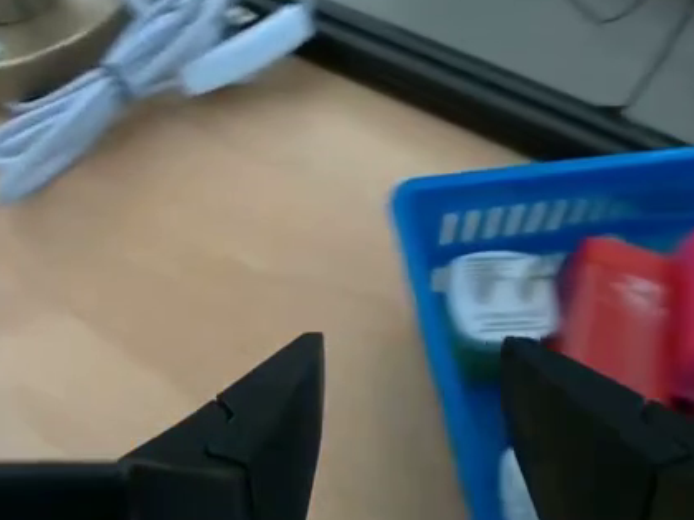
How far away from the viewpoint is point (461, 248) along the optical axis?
0.533 feet

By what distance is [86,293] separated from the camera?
191 millimetres

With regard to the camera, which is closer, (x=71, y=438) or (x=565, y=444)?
(x=565, y=444)

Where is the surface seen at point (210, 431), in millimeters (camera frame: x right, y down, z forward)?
(-16, 21, 64)

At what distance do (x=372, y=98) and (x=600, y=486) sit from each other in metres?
0.209

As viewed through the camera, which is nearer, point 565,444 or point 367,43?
point 565,444

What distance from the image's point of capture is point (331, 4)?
0.253 metres

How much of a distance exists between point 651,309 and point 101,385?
0.165 meters

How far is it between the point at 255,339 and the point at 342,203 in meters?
0.066

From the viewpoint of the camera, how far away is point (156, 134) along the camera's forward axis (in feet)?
0.763

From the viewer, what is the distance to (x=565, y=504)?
0.077 meters

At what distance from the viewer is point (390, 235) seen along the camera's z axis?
0.208 metres

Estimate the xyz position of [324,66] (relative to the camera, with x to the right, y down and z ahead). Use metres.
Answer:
(-0.011, -0.093, 0.259)

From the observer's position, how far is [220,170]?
0.731 feet

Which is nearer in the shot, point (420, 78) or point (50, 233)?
point (50, 233)

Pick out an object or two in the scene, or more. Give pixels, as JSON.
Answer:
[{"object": "blue tray", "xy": [570, 185]}]

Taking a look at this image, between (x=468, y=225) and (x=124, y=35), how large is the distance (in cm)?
16.9

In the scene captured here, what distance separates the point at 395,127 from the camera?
0.238 metres
